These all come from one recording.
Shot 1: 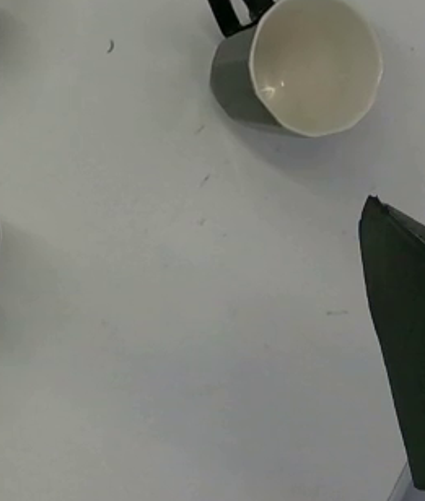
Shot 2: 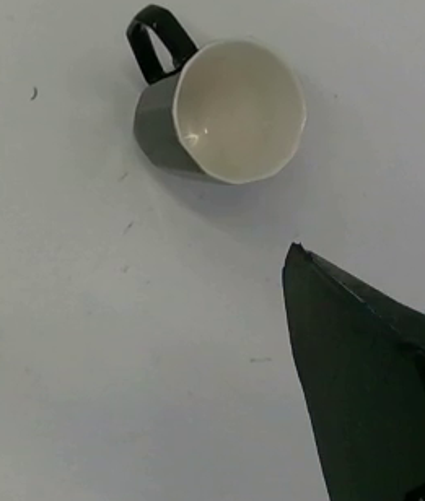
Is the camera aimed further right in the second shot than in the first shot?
Yes
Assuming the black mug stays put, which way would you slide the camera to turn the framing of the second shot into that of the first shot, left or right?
Left
